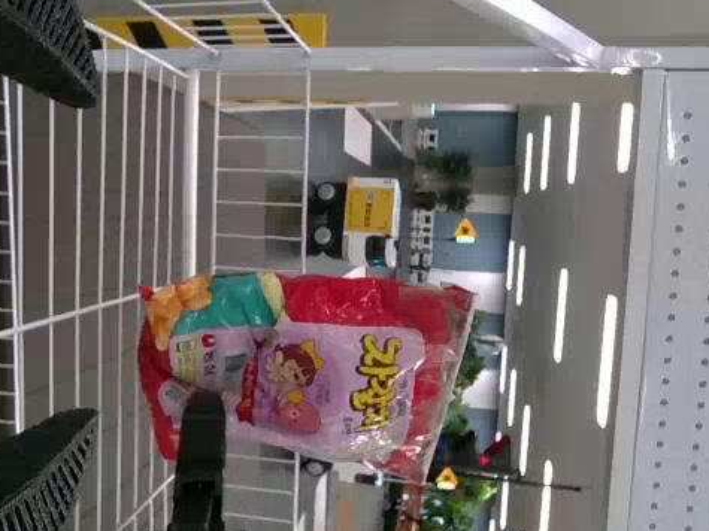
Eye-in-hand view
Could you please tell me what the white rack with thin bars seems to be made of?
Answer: It seems to be made of white-coated metal wire.
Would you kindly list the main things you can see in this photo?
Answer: Snack bag, white wire rack, black gripper fingers, wheeled vehicle or robot, plants, ceiling lights, yellow warning signs
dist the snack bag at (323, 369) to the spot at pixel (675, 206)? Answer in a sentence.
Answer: The vector from the snack bag at (323, 369) to the spot at pixel (675, 206) has a length of 11 inches.
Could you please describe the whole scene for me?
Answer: A red and pink snack bag with Korean writing and a cartoon girl is in front of a white wire rack, with black gripper parts at the left edge. The view is turned on its side, and behind the rack is a large indoor space with long bright ceiling lights. A yellow and white wheeled machine, some green plants and yellow triangular signs can be seen in the background.
